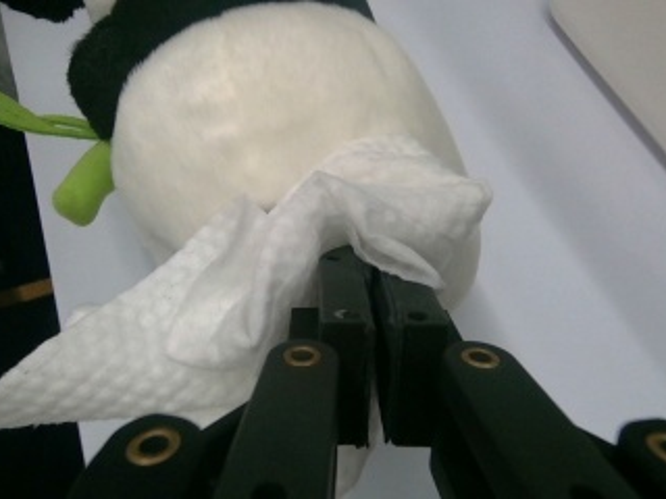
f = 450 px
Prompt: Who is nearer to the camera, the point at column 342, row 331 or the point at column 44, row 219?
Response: the point at column 342, row 331

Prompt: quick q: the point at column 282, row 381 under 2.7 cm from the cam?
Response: no

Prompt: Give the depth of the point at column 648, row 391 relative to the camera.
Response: around 20.5 cm

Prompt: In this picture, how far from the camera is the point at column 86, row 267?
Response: around 22.4 cm

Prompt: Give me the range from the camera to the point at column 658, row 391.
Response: around 20.6 cm

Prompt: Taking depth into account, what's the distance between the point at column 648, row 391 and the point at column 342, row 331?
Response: around 19.9 cm

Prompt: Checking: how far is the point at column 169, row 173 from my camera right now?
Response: around 12.1 cm

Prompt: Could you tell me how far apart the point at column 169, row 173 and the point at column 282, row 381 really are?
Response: around 8.0 cm

